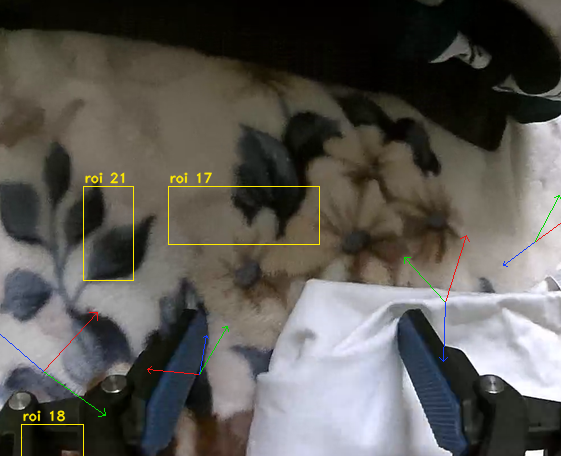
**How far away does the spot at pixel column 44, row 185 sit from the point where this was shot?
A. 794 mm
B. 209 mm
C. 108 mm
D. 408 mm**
C

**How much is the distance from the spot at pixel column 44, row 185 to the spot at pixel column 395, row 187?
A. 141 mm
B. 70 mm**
A

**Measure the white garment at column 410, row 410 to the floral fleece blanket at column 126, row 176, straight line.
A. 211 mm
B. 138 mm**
B

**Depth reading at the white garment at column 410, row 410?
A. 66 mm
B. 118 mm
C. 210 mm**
B

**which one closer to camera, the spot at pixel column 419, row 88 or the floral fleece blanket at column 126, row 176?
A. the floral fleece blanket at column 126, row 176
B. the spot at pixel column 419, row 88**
A

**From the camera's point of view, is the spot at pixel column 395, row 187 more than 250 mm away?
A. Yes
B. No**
B

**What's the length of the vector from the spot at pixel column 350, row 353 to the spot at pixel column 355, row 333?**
8 mm.

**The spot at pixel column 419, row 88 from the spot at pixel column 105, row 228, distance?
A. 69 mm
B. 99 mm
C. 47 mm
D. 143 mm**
D

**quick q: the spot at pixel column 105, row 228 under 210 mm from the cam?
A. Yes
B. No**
A

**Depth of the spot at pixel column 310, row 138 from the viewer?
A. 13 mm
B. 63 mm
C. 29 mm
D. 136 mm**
D

